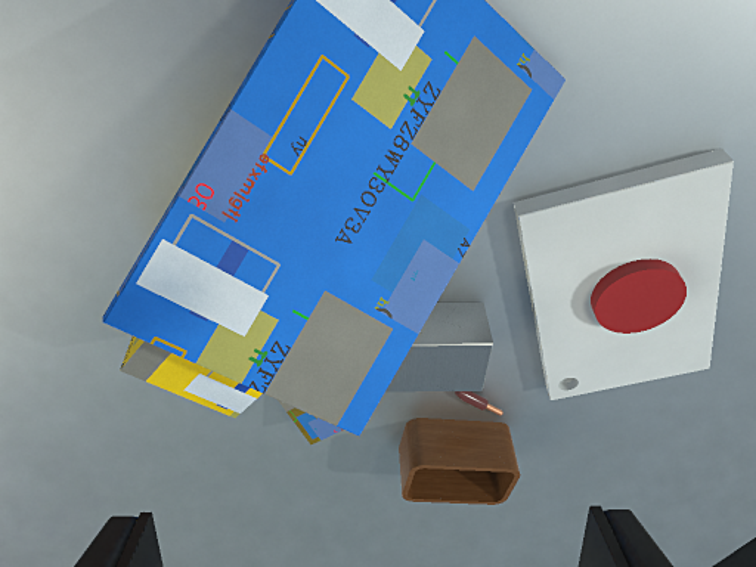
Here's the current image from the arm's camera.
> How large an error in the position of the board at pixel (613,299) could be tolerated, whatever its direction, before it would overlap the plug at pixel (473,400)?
Around 3.6 cm
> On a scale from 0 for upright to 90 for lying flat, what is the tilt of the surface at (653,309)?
Around 90°
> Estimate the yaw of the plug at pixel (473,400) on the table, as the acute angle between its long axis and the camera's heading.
Around 49°
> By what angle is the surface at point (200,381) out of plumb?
Around 90°
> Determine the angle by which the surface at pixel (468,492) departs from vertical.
Around 0°
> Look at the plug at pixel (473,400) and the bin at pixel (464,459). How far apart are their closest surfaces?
Around 1.5 cm
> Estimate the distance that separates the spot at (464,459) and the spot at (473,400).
Around 4.3 cm
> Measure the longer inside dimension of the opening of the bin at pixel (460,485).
Around 7.2 cm
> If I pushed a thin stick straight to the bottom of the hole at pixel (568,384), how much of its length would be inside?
Around 0.6 cm
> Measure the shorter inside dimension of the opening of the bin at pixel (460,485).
Around 4.2 cm
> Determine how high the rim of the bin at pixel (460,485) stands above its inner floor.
Around 3.5 cm
